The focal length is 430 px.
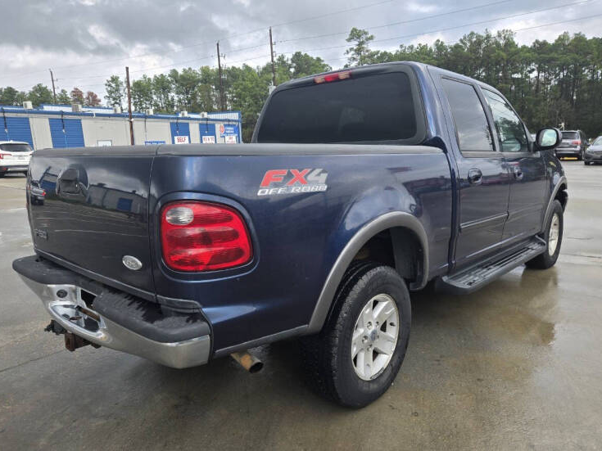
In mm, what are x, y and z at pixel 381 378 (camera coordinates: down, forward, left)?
(844, 2363, -441)

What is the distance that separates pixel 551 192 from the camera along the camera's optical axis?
4365 mm

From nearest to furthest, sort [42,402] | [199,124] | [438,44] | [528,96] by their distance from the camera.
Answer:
[42,402] < [199,124] < [528,96] < [438,44]

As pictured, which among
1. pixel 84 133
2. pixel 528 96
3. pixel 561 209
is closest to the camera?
pixel 561 209

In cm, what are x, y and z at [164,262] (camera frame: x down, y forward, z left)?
(14, 166, 53)

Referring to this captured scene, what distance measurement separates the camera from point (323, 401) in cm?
236

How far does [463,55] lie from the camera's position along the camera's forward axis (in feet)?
210

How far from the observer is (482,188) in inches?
122

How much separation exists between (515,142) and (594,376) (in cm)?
205

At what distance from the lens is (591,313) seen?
3611 mm

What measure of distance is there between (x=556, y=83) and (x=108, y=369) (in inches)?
3203

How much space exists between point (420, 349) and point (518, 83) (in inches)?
2886

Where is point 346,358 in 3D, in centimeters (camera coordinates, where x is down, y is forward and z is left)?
(65, 210, -22)

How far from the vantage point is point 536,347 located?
3003mm

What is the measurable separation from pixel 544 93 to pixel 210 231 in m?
76.3

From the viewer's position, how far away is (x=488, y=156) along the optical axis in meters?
3.22

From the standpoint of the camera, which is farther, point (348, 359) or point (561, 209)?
point (561, 209)

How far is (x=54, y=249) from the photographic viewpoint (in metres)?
2.38

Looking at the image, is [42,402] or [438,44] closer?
[42,402]

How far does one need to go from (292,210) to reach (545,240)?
3661 mm

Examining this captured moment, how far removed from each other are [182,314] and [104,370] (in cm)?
146

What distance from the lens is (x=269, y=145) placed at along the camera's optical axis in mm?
1856

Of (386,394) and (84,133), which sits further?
(84,133)
